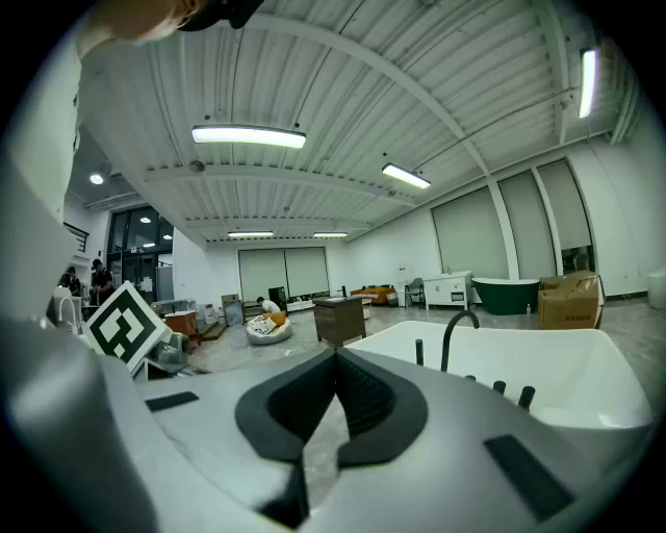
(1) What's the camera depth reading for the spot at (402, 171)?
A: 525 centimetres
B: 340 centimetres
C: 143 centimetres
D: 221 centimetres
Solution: D
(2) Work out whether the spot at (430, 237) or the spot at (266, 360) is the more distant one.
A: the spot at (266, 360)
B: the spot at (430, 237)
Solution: B
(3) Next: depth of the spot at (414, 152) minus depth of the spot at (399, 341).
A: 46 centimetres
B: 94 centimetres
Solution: B
